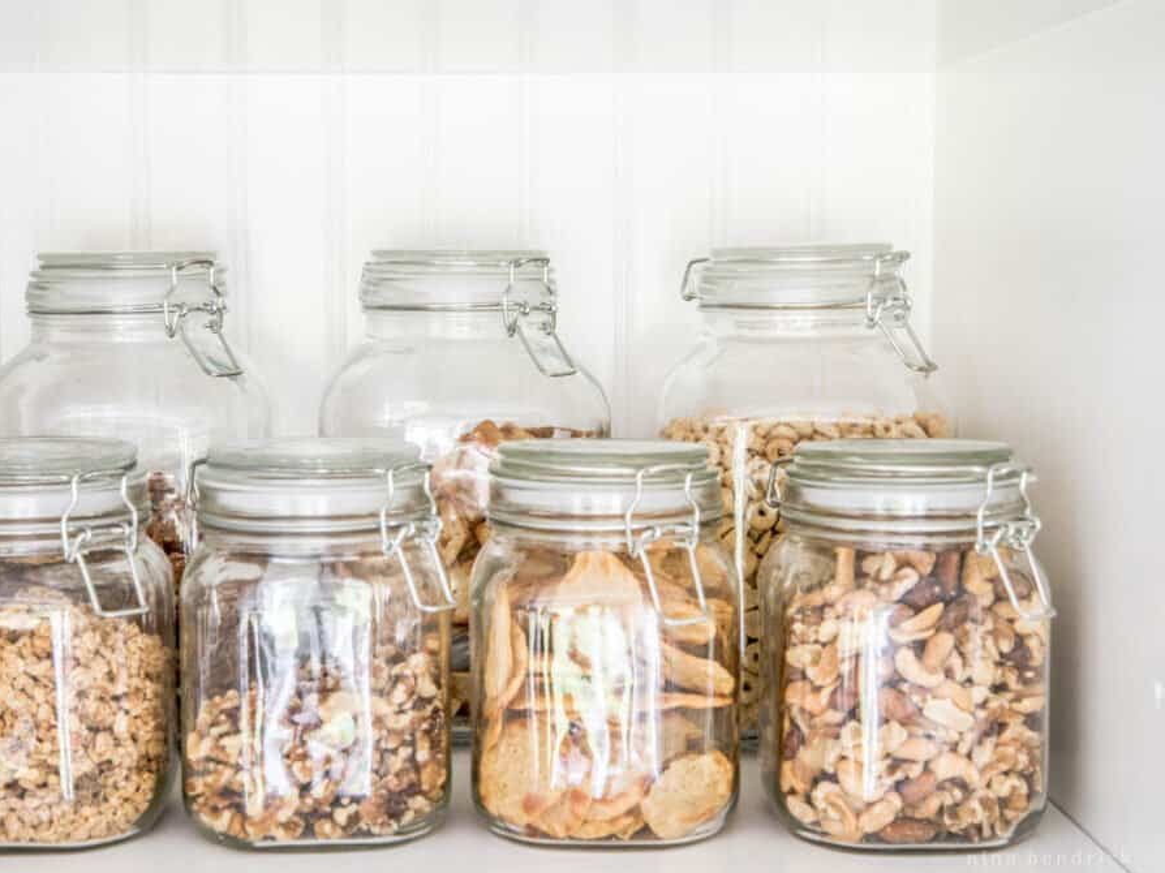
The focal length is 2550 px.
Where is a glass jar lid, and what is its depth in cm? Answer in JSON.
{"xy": [901, 485], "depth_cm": 99.6}
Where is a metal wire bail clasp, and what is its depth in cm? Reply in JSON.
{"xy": [1013, 541], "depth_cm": 100.3}
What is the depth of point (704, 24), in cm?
117.9
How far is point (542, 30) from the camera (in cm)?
118.9
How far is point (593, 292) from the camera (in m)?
1.26
